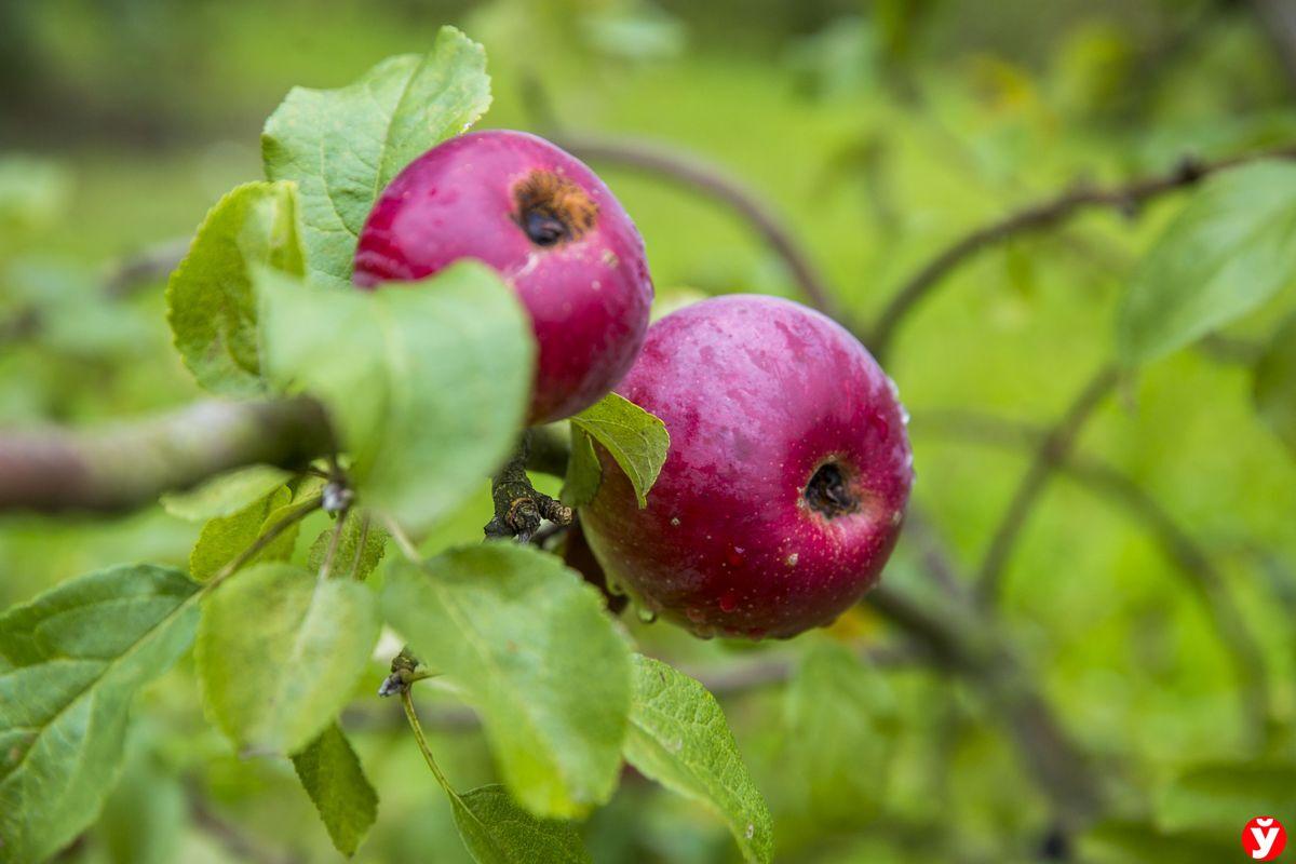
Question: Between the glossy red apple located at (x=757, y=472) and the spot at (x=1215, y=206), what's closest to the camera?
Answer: The glossy red apple located at (x=757, y=472).

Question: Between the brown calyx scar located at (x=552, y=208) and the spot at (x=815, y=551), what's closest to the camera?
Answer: The brown calyx scar located at (x=552, y=208).

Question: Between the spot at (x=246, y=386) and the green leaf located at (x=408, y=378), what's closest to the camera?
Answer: The green leaf located at (x=408, y=378).

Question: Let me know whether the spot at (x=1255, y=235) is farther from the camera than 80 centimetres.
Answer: No.

